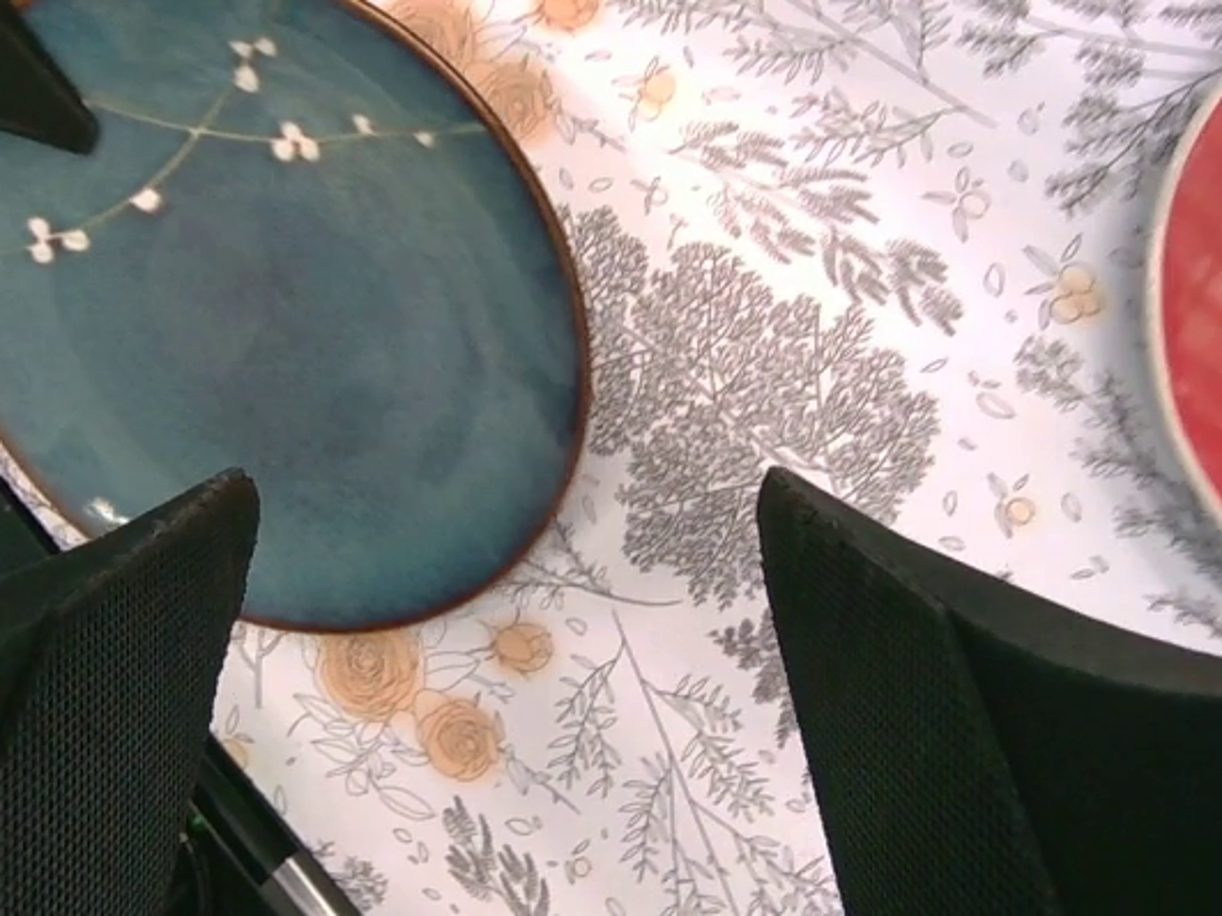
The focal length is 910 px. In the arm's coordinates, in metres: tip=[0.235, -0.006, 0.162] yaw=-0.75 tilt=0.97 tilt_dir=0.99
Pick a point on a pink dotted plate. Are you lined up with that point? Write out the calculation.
Pink dotted plate: at (1197, 247)
Going straight down, the gripper lands at: (620, 467)
Gap right in the picture ≈ 0.161 m
Gap up in the picture ≈ 0.061 m
Picture right, in the arm's axes = (cos(yaw), sin(yaw)) = (cos(-0.75), sin(-0.75)) = (0.732, -0.682)
Picture up, in the arm's axes = (-sin(yaw), cos(yaw)) = (0.682, 0.732)
Move = gap right × picture right + gap up × picture up = 0.161 × (0.732, -0.682) + 0.061 × (0.682, 0.732) = (0.159, -0.065) m
Goal = tip + move = (0.235, -0.006) + (0.159, -0.065) = (0.394, -0.071) m
Length of the move = √(0.159² + (-0.065)²) = 0.172 m
Lined up (within 0.02 m)? 0.172 ≥ 0.02, so no
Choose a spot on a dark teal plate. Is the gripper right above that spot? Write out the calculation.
Dark teal plate: at (298, 281)
Going straight down, the gripper lands at: (620, 467)
Gap right in the picture ≈ -0.089 m
Gap up in the picture ≈ 0.055 m
Picture right, in the arm's axes = (cos(yaw), sin(yaw)) = (cos(-0.75), sin(-0.75)) = (0.732, -0.682)
Picture up, in the arm's axes = (-sin(yaw), cos(yaw)) = (0.682, 0.732)
Move = gap right × picture right + gap up × picture up = -0.089 × (0.732, -0.682) + 0.055 × (0.682, 0.732) = (-0.028, 0.101) m
Goal = tip + move = (0.235, -0.006) + (-0.028, 0.101) = (0.207, 0.095) m
Length of the move = √((-0.028)² + 0.101²) = 0.105 m
Lined up (within 0.02 m)? 0.105 ≥ 0.02, so no
